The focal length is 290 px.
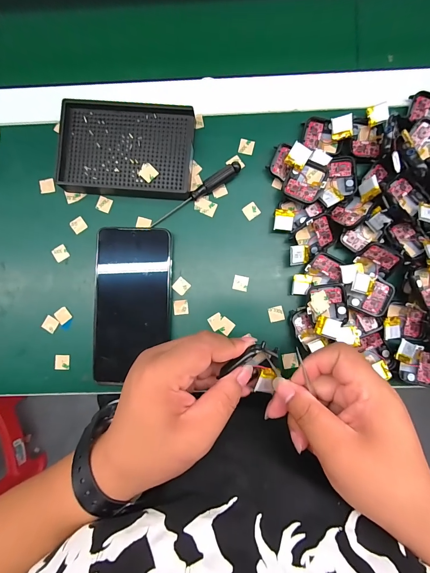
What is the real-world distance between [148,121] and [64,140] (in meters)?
0.090

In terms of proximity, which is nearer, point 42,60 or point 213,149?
point 213,149

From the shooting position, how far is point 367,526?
0.666ft

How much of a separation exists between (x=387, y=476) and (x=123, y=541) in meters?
0.171

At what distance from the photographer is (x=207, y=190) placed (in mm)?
302

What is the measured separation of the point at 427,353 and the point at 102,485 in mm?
315

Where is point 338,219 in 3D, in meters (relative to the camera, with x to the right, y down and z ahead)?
(0.126, -0.068, 0.293)

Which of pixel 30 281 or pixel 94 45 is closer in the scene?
pixel 30 281

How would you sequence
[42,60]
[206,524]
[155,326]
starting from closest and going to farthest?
[206,524], [155,326], [42,60]

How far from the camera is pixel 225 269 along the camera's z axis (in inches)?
12.17

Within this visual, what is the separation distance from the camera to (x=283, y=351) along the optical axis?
0.996 feet

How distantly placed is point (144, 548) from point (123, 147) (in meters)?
0.336

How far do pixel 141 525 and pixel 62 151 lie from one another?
0.338 meters

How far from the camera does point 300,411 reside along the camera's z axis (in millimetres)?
214

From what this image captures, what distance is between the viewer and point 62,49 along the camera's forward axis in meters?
0.899

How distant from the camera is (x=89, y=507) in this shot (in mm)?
201

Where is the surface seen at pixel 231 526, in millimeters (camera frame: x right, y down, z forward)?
(11, 164, 196)

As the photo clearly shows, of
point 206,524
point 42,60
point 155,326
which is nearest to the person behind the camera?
point 206,524

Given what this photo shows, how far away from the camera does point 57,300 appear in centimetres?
31.2

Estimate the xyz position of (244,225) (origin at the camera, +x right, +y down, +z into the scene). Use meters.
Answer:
(0.032, -0.066, 0.310)

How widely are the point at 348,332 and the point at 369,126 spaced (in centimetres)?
21.5

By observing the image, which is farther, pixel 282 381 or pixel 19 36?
pixel 19 36

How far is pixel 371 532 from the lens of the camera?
200 millimetres
